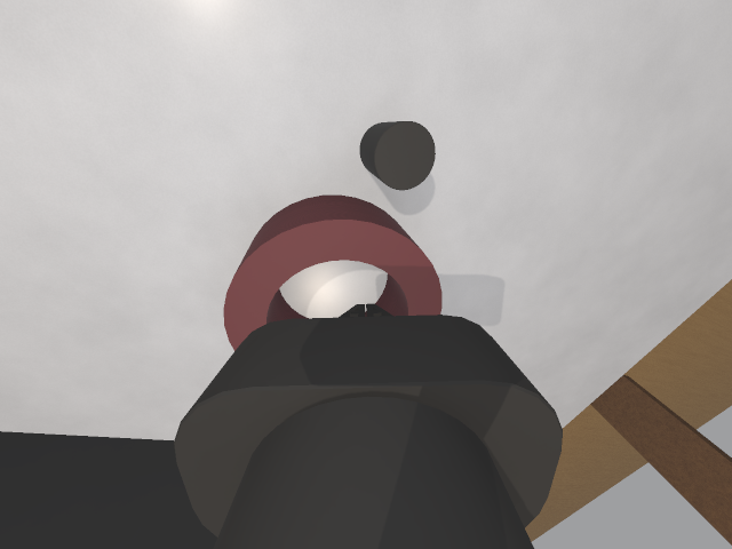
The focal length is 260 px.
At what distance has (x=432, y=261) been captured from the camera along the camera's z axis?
0.190 m

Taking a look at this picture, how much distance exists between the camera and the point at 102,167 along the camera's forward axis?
130 mm

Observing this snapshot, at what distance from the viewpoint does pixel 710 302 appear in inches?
67.39

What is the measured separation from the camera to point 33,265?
146mm

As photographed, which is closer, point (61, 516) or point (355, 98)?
point (355, 98)

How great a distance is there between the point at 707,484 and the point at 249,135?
2.723m

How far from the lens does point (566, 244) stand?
204mm

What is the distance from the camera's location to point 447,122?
0.483ft

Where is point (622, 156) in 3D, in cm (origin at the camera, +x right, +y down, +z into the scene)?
(17.2, -7.9, 17.6)

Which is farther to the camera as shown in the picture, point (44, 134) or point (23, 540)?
point (23, 540)

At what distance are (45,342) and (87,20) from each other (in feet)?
0.608

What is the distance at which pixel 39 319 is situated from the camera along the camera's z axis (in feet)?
0.529

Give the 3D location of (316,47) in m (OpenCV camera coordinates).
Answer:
(-0.023, -0.105, 0.122)

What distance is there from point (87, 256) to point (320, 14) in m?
0.176

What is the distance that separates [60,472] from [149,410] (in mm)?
398

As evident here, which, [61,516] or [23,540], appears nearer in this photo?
[23,540]

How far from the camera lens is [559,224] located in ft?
0.635
